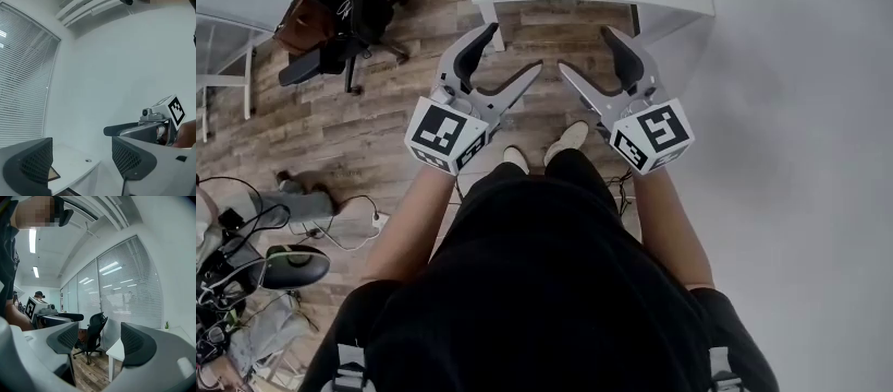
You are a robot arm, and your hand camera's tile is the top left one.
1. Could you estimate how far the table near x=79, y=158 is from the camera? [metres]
0.72 m
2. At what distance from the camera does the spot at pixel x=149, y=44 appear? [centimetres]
83 cm
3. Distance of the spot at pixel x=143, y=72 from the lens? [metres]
0.81 m
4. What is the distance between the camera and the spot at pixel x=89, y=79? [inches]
42 in
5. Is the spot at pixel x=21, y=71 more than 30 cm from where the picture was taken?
Yes
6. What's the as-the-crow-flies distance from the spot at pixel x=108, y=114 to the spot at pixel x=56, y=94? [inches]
28 in
